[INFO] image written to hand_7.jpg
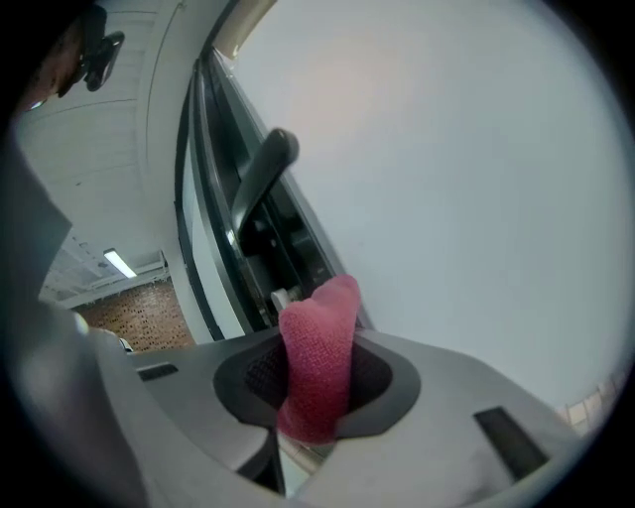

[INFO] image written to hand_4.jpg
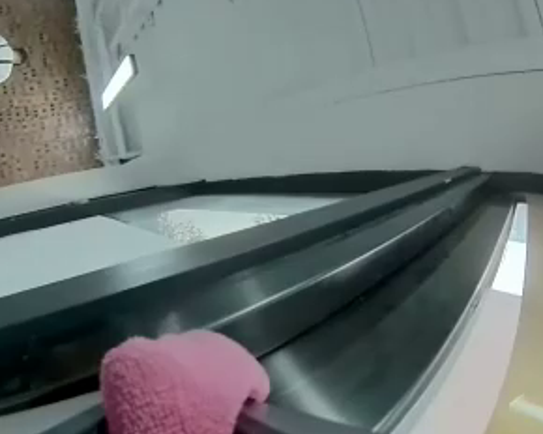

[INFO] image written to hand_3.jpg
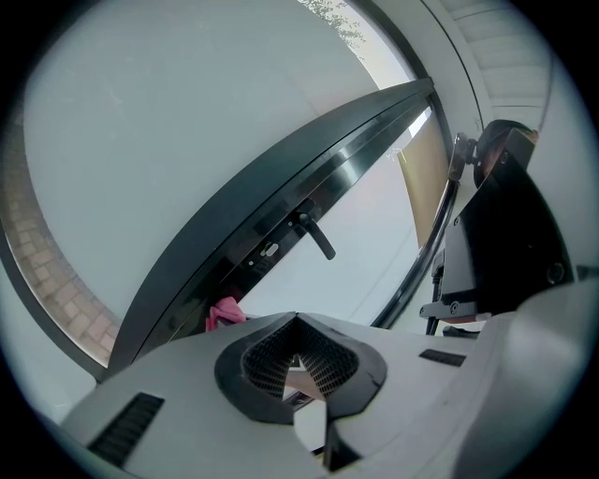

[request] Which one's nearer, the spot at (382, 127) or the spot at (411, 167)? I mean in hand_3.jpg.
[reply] I'd say the spot at (382, 127).
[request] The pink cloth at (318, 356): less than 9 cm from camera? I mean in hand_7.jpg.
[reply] yes
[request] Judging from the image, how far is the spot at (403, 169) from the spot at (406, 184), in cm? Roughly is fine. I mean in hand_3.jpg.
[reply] Around 7 cm.
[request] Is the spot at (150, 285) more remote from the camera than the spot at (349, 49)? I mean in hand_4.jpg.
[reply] no
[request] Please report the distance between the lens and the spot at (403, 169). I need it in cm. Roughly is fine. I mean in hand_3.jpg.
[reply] About 50 cm from the camera.
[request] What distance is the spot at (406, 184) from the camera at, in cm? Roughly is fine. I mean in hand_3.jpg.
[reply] About 52 cm.
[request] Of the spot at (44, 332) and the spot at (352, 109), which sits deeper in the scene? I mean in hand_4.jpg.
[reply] The spot at (352, 109), I'd say.
